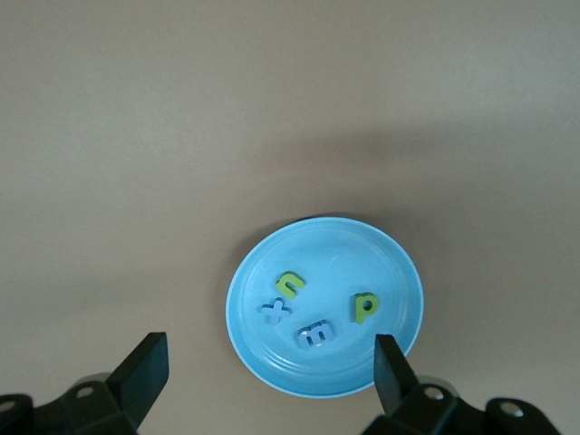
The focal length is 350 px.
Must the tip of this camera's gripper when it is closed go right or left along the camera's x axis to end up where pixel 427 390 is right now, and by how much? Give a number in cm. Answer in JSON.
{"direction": "right", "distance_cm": 5.1}

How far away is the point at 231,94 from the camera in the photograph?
32.7 centimetres

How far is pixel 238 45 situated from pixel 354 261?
0.774ft

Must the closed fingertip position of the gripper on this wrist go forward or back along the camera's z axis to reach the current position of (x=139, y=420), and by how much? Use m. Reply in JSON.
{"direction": "back", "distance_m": 0.038}

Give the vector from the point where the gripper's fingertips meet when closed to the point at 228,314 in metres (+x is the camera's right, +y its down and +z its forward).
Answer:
(-0.053, 0.030, 0.182)

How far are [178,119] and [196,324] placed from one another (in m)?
0.21

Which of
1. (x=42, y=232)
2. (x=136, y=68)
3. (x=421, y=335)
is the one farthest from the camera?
(x=421, y=335)

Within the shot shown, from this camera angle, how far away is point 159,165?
1.108 feet

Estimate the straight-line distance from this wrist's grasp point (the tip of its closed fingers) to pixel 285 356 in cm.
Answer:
23.6

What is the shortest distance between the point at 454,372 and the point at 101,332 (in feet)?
1.31

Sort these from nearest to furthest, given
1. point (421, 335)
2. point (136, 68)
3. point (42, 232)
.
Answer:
1. point (136, 68)
2. point (42, 232)
3. point (421, 335)

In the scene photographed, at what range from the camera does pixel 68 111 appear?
1.057 ft

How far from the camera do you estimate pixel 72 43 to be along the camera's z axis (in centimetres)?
31.0

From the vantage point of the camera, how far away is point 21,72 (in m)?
0.31

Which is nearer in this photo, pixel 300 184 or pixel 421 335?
pixel 300 184

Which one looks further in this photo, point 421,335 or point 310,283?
point 421,335

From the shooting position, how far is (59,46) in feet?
1.02

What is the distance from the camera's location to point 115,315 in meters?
0.37

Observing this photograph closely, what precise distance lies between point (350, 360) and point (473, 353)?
0.481 ft

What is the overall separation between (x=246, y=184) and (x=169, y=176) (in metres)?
0.07

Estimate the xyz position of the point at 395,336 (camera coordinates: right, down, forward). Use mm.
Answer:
(110, 124, 376)

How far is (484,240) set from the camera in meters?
0.37

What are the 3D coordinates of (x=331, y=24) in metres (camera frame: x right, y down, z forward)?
(0.035, -0.179, 0.318)

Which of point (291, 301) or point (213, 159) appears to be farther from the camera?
point (291, 301)

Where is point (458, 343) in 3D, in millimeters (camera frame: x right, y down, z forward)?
(189, 139, 399)

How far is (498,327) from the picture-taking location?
0.40m

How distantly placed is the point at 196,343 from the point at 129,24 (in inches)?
12.56
